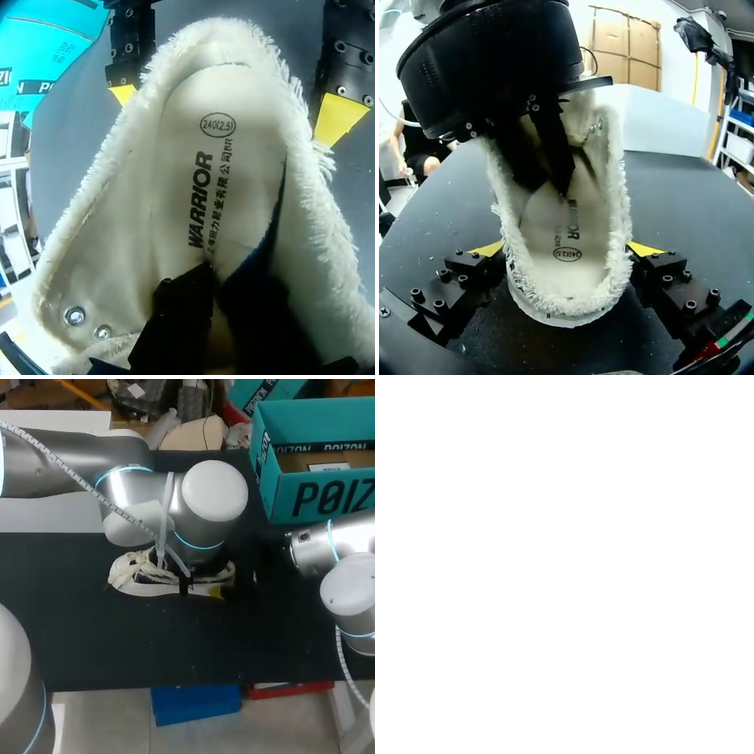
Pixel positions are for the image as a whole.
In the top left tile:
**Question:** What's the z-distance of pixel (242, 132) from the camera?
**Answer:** 7.7cm

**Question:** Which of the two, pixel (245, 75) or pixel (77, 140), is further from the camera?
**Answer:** pixel (77, 140)

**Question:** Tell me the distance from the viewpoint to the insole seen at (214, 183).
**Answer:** 8.3cm

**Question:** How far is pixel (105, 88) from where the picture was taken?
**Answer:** 14.9cm

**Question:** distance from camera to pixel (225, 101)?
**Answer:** 7.8cm

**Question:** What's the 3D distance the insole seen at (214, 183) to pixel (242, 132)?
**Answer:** 2.7cm

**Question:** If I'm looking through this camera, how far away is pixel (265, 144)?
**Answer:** 7.3cm

